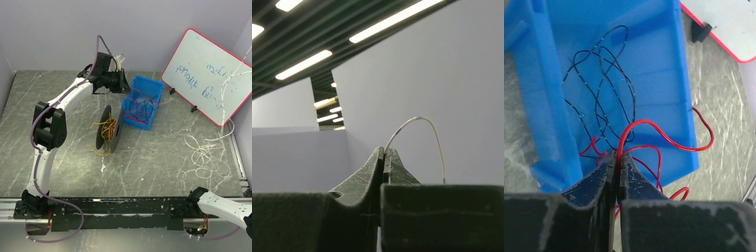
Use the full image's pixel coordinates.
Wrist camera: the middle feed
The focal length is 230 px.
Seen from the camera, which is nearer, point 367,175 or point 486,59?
point 367,175

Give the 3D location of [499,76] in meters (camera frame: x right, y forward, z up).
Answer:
(0.370, 0.662, 0.152)

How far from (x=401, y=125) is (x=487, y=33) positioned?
1.466 ft

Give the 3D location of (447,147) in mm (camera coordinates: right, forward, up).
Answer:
(248, 792, -77)

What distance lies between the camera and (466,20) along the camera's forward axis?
72.0cm

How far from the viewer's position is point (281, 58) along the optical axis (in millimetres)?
2830

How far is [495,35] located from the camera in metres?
0.663

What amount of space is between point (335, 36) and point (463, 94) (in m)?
2.045

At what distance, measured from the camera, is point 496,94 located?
67.3 centimetres

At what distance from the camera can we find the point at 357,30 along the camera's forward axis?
241.7 cm

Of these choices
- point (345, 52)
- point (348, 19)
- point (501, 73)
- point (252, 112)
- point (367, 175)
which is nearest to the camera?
point (367, 175)

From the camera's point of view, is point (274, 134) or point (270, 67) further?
point (270, 67)

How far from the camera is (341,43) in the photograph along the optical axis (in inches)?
104.31

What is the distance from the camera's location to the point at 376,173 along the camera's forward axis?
99mm

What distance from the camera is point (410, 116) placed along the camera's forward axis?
2.921 feet

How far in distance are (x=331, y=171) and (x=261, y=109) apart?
747 millimetres

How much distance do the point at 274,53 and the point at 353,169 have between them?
2173 millimetres
